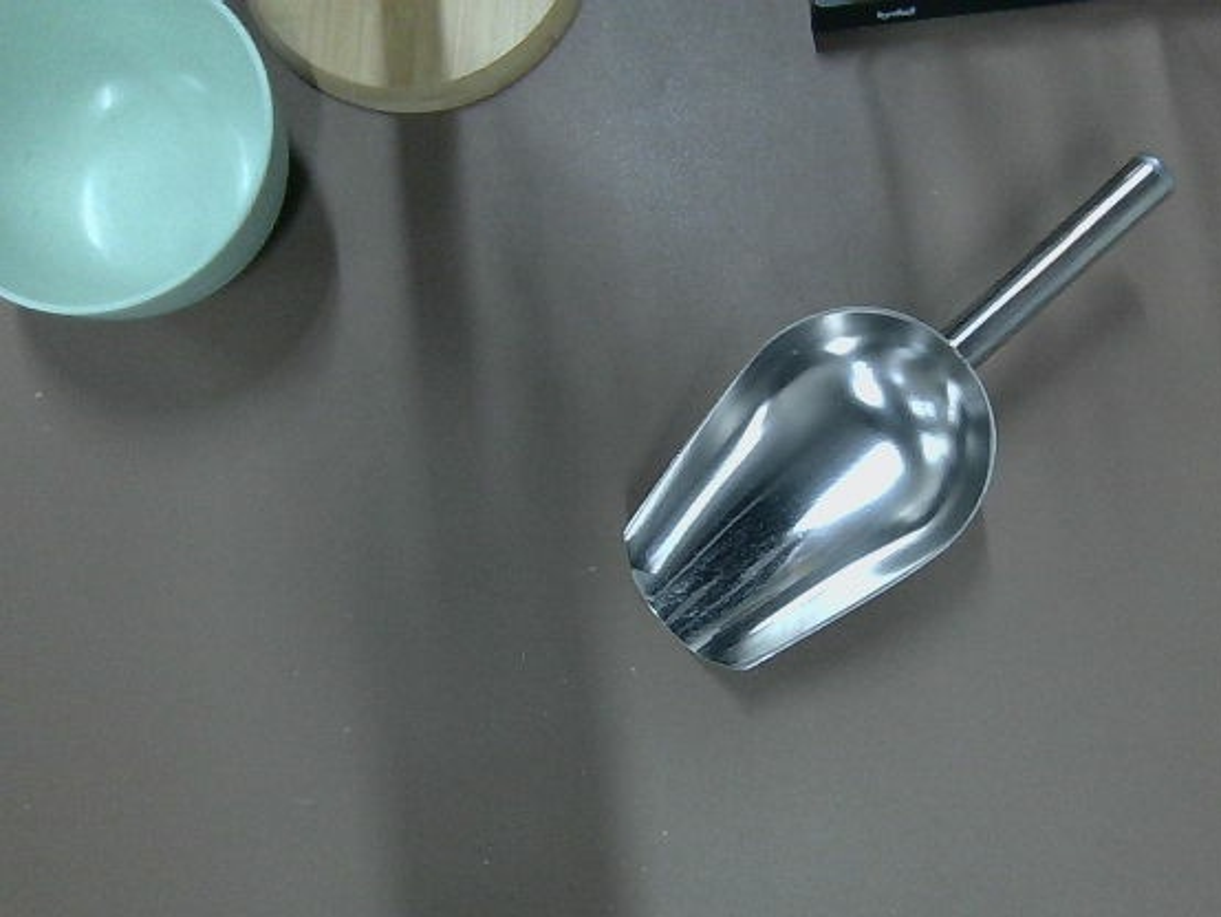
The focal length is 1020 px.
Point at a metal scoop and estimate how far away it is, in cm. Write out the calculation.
Position in the image: (816, 486)
Endpoints: (855, 307), (982, 504)
Size in pixels = sqrt((982 - 855)**2 + (504 - 307)**2) = 234 px
True size ~ 8.2 cm
Depth = focal length * true size / size in pixels = 1020 * 8.2 / 234 = 35.7 cm
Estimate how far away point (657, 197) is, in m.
0.413
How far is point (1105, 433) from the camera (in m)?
0.396
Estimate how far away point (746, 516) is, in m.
0.377
